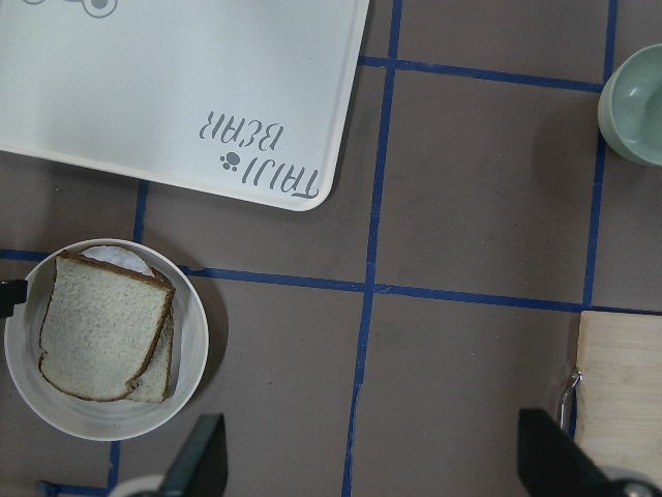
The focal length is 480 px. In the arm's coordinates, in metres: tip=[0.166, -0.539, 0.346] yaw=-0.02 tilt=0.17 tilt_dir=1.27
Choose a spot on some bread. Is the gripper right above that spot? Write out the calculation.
Bread: pixel (107, 313)
Where the gripper would land: (330, 322)
Offset right in the image ≈ -0.212 m
Offset up in the image ≈ 0.019 m
Image right, in the arm's axes = (cos(yaw), sin(yaw)) = (cos(-0.02), sin(-0.02)) = (1.000, -0.020)
Image up, in the arm's axes = (-sin(yaw), cos(yaw)) = (0.020, 1.000)
Move = offset right × image right + offset up × image up = -0.212 × (1.000, -0.020) + 0.019 × (0.020, 1.000) = (-0.212, 0.023) m
New position = tip + move = (0.166, -0.539) + (-0.212, 0.023) = (-0.046, -0.516) m
Distance to move = √((-0.212)² + 0.023²) = 0.213 m
Lined up (within 0.02 m)? 0.213 ≥ 0.02, so no
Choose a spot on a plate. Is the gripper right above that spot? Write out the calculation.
Plate: pixel (118, 419)
Where the gripper would land: (330, 322)
Offset right in the image ≈ -0.220 m
Offset up in the image ≈ -0.093 m
Image right, in the arm's axes = (cos(yaw), sin(yaw)) = (cos(-0.02), sin(-0.02)) = (1.000, -0.020)
Image up, in the arm's axes = (-sin(yaw), cos(yaw)) = (0.020, 1.000)
Move = offset right × image right + offset up × image up = -0.220 × (1.000, -0.020) + (-0.093) × (0.020, 1.000) = (-0.222, -0.089) m
New position = tip + move = (0.166, -0.539) + (-0.222, -0.089) = (-0.056, -0.628) m
Distance to move = √((-0.222)² + (-0.089)²) = 0.239 m
Lined up (within 0.02 m)? 0.239 ≥ 0.02, so no
